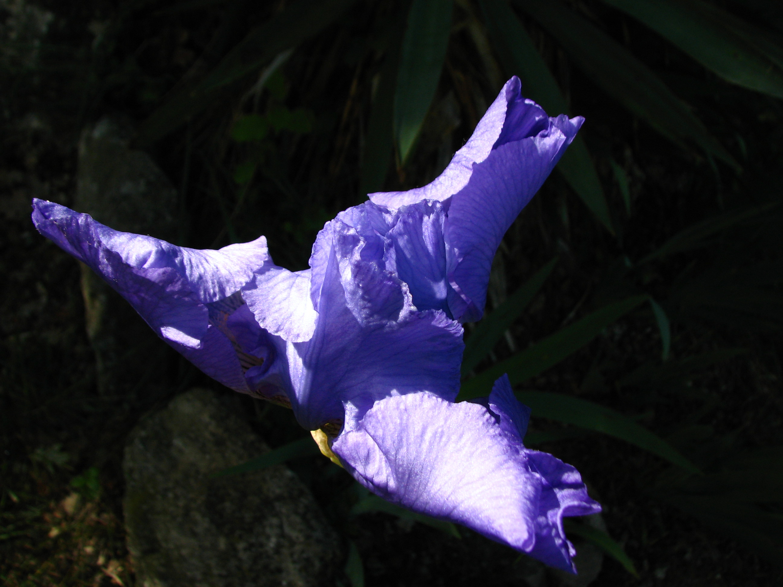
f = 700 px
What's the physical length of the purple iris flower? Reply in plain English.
Roughly 0.13 m at its longest.
